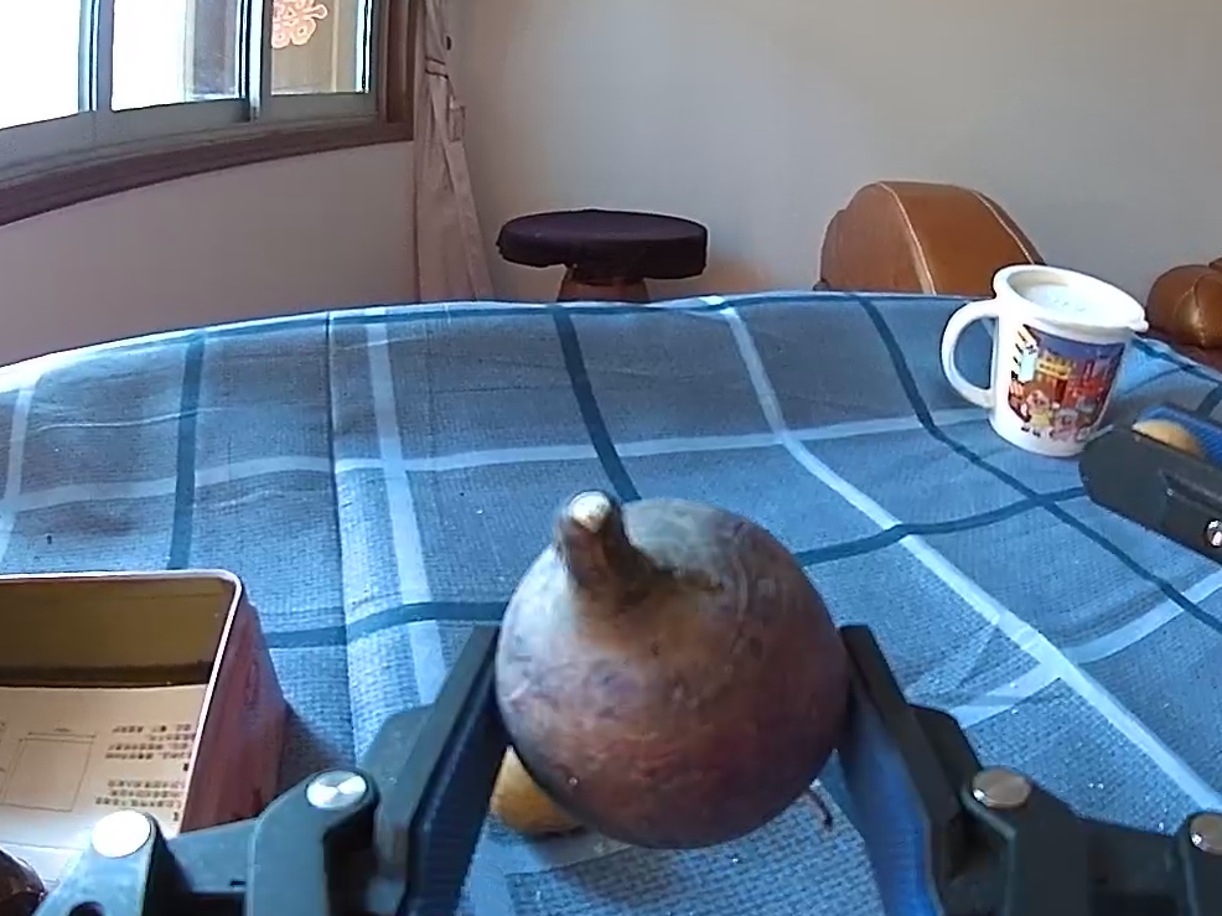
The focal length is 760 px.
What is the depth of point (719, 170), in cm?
235.5
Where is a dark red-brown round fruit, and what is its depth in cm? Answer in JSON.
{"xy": [673, 667], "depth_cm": 8.5}
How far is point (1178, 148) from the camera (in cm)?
205.1
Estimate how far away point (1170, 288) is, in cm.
208.3
